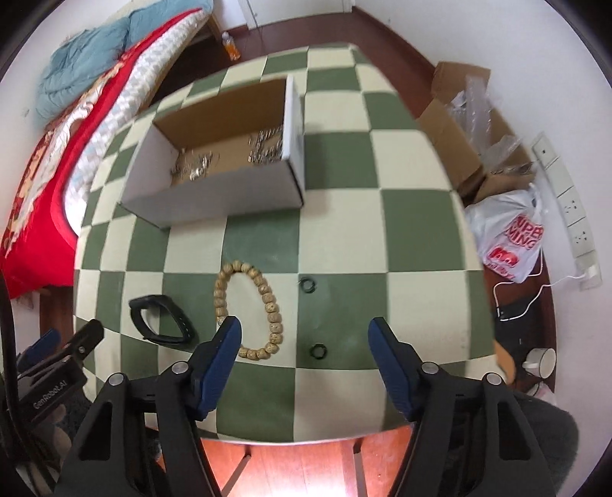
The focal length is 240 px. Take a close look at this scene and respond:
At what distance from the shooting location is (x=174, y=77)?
114.5 centimetres

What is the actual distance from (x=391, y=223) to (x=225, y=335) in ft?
0.52

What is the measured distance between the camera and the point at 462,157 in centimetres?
47.6

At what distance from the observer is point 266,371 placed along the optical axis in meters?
0.18

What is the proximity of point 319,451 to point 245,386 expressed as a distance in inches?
21.19

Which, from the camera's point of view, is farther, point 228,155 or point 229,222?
point 228,155

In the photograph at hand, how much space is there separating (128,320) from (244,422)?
0.575 feet

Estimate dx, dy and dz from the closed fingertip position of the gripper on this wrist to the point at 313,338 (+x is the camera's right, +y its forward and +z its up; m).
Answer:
(0.006, 0.049, -0.025)

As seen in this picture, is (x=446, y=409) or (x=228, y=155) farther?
(x=228, y=155)

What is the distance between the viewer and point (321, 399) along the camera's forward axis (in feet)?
0.54

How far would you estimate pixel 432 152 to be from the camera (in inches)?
7.96

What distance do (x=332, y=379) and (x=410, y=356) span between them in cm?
10.6

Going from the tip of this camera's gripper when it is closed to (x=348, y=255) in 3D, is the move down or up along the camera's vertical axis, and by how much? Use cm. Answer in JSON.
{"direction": "up", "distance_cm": 4.0}

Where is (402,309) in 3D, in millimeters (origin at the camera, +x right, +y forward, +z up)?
(77, 172, -39)

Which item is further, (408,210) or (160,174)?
(160,174)

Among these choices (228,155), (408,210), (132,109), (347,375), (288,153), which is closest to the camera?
(288,153)

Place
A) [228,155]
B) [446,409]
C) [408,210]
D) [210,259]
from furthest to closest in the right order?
[228,155] > [210,259] > [408,210] > [446,409]

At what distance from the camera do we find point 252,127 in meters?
0.24

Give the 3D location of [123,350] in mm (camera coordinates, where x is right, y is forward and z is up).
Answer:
(-216, 205, -108)

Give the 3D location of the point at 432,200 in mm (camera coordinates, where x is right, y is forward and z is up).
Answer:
(117, 190, 54)

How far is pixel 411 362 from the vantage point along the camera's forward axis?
77 millimetres

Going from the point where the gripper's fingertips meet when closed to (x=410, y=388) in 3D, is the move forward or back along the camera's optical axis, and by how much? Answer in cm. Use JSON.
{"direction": "back", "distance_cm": 6.3}

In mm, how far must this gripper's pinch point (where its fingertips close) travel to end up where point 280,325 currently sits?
59

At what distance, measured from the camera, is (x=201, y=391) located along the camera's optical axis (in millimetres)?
67

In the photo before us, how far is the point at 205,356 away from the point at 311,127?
0.24 meters

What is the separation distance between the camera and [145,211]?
0.629ft

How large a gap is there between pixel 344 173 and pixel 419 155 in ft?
0.28
